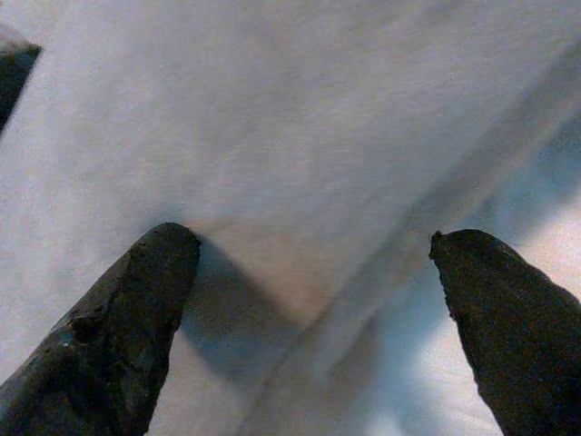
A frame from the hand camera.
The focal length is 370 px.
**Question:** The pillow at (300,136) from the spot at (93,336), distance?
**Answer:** ~6.0 cm

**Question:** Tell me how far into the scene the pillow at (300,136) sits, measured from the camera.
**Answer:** ~8.9 cm

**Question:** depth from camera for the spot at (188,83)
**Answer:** ~9.7 cm

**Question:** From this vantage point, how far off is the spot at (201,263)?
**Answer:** ~10.1 cm

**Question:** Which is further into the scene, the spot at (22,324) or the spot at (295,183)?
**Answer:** The spot at (22,324)

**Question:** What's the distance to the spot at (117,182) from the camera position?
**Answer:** ~10.7 cm

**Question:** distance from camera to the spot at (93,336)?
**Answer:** ~6.1 cm

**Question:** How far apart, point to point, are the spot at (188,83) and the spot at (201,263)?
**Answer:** ~4.9 cm

